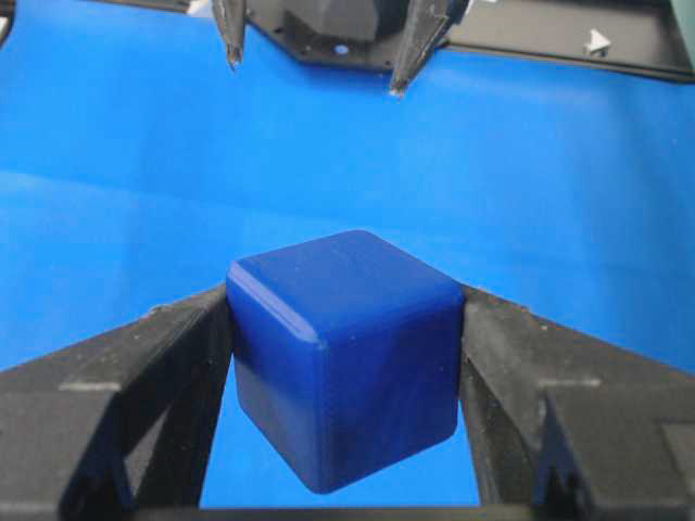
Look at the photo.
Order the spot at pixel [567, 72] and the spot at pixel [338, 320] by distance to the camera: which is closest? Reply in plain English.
The spot at pixel [338, 320].
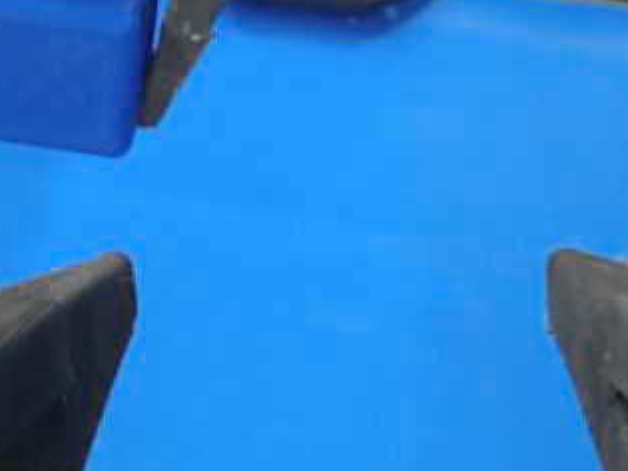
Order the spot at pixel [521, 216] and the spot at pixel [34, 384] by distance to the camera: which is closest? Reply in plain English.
The spot at pixel [34, 384].
